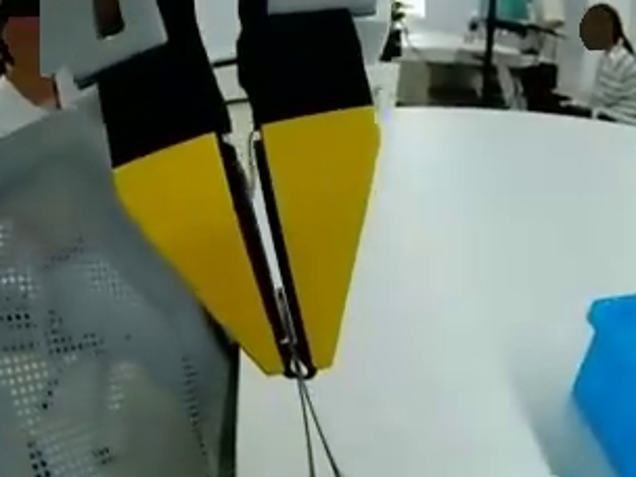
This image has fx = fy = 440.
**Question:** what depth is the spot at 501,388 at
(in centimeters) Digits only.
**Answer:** 19.4

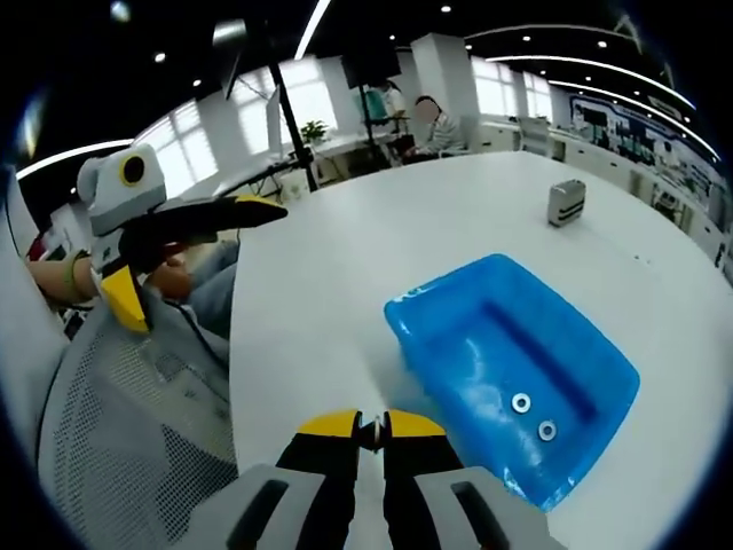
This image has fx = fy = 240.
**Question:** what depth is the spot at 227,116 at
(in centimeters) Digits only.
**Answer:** 263.8

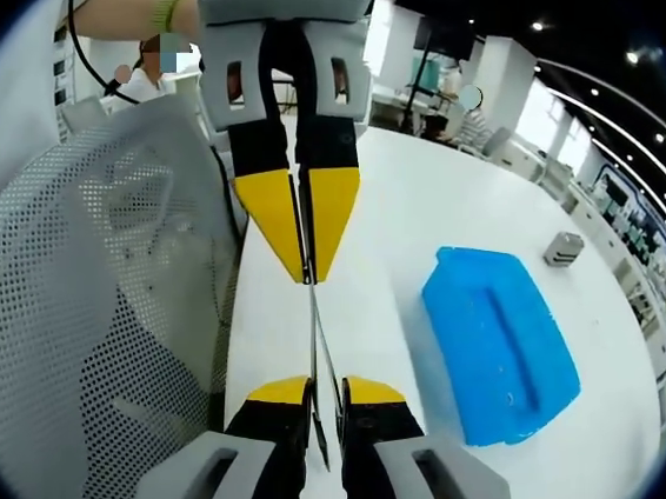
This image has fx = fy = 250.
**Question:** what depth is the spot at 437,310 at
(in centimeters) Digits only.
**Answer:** 19.6

